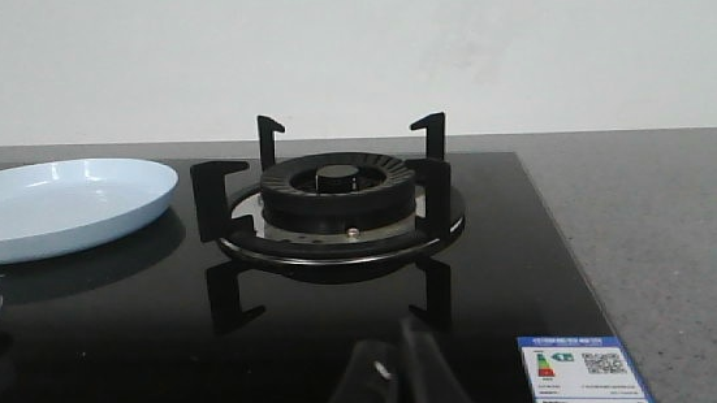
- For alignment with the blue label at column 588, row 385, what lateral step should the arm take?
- Right by 8.0 centimeters.
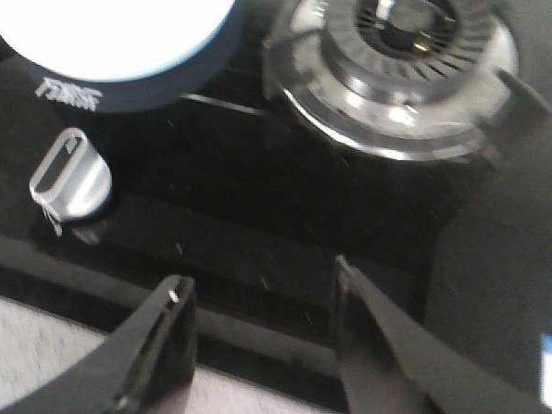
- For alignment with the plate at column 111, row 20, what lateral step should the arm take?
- Left by 11.2 centimeters.
